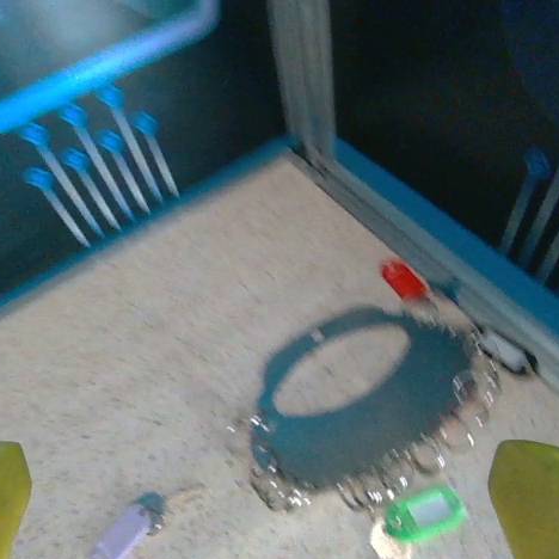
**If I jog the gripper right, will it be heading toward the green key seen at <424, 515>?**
yes

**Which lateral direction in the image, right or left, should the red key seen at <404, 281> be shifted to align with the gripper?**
left

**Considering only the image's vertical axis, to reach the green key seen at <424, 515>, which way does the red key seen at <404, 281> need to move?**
down

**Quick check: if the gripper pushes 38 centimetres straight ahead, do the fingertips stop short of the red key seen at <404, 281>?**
no

